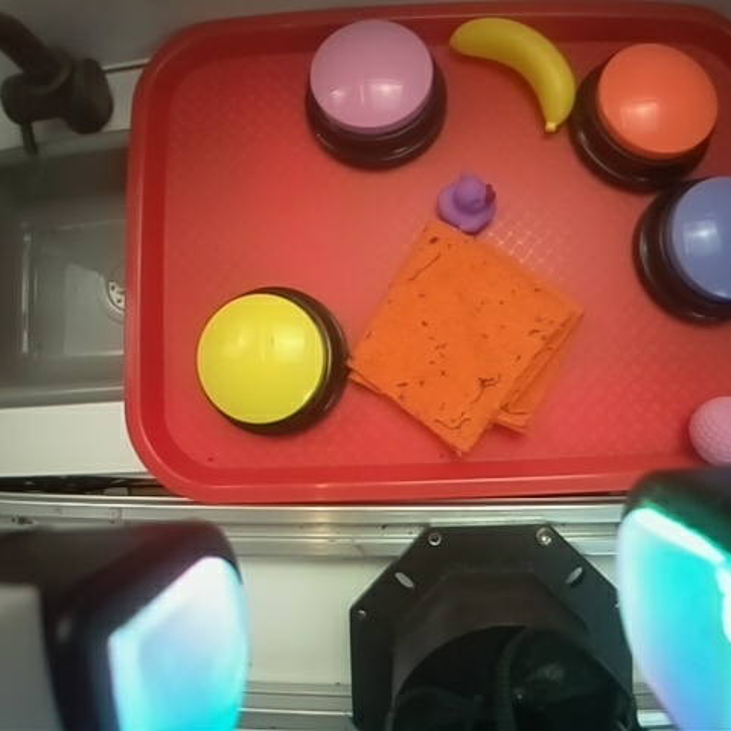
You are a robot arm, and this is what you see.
Operator: Width of the yellow button at (x=265, y=358) please. Tell me briefly.
Robot: 7.9 centimetres
Operator: the folded orange cloth at (x=465, y=340) how wide
Tell me briefly.
Robot: Something like 10.4 centimetres.
Operator: What's the as-the-crow-flies distance from the purple button at (x=724, y=238) to the purple duck at (x=465, y=203)? Tell me briefly.
Robot: Around 14.4 centimetres, point to point.
Operator: Range to the red tray at (x=150, y=229)? Tell me briefly.
Robot: Around 29.8 centimetres.
